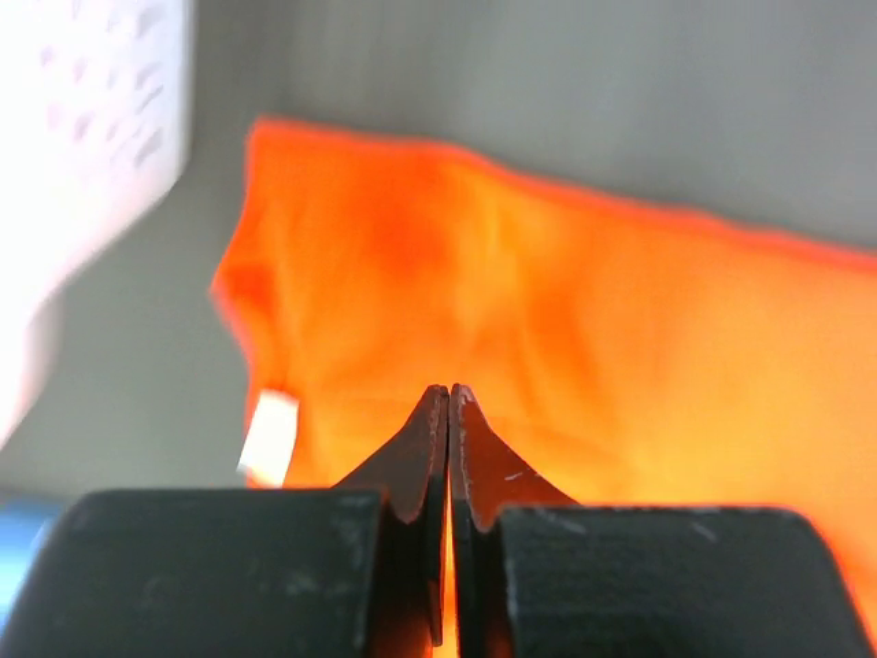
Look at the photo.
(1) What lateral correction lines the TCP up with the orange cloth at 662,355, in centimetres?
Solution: 6.9 right
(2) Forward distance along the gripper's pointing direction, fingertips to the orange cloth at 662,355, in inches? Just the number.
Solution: 0.9
